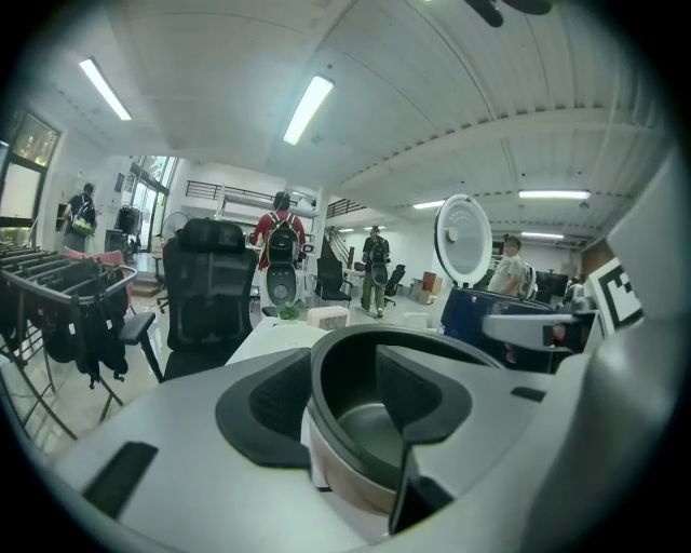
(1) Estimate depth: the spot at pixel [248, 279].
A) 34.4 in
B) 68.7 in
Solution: A)
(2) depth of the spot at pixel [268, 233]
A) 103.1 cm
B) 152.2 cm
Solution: B)
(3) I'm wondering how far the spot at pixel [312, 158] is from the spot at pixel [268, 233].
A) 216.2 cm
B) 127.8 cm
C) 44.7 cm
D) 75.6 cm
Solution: A)
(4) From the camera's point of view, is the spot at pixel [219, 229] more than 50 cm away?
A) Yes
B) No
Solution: A)
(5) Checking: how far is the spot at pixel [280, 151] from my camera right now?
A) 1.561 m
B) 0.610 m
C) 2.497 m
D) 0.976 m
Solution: C)
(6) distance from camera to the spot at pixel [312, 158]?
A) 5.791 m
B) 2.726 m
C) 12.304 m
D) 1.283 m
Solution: B)
